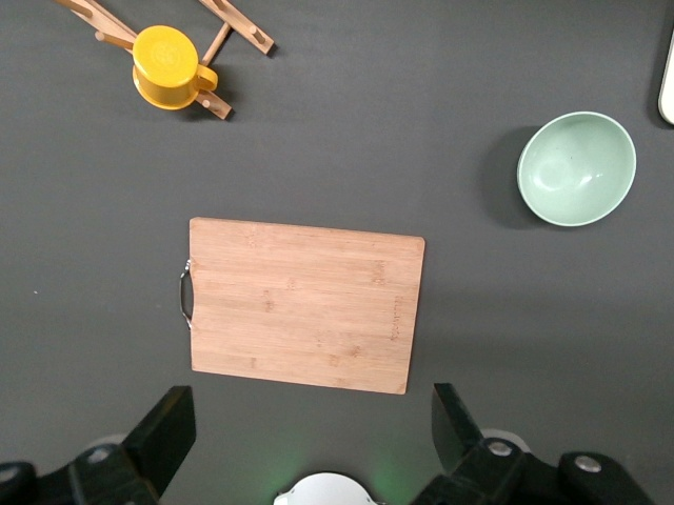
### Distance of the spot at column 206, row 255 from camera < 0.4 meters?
no

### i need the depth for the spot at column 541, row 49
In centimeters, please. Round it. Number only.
51

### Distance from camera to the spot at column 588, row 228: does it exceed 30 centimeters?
yes

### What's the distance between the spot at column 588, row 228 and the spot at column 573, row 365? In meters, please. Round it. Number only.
0.20

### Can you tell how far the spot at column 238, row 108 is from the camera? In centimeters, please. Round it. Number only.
55

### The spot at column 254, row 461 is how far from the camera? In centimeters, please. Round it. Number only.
67

